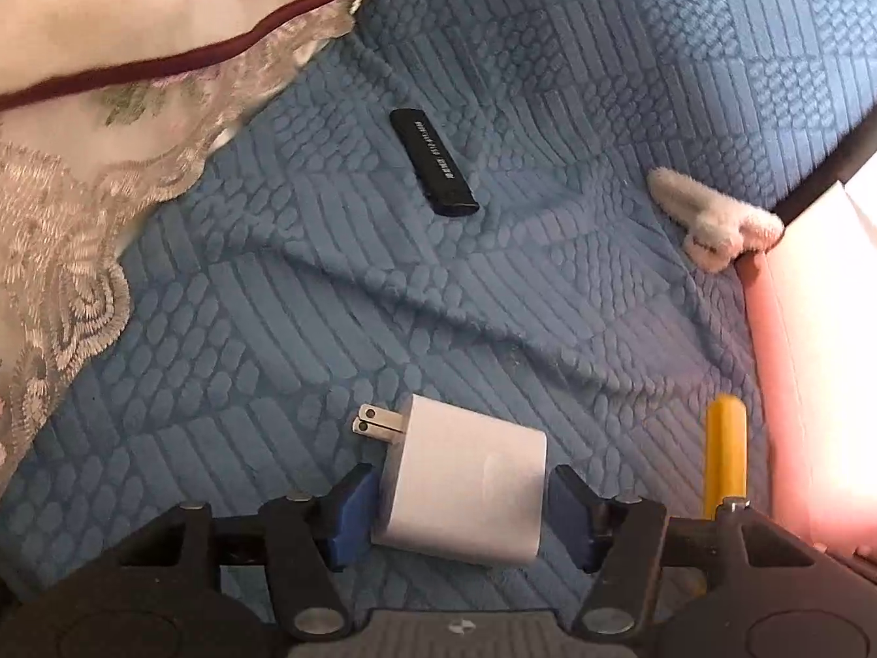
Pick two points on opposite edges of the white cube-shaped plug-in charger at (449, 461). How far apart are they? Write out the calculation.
Real size ≈ 4.9 cm
Edges: (432, 555), (460, 407)
Size in pixels = √((460 − 432)² + (555 − 407)²) = 151 px
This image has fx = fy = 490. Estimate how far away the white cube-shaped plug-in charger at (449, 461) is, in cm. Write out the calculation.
Depth = focal length × real size / size in pixels = 490 × 4.9 / 151 = 15.9 cm
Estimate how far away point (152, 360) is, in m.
0.16
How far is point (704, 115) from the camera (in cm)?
29.3
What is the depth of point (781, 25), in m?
0.22
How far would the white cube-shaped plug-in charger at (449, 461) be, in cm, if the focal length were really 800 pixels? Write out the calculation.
Depth = focal length × real size / size in pixels = 800 × 4.9 / 151 = 26.0 cm
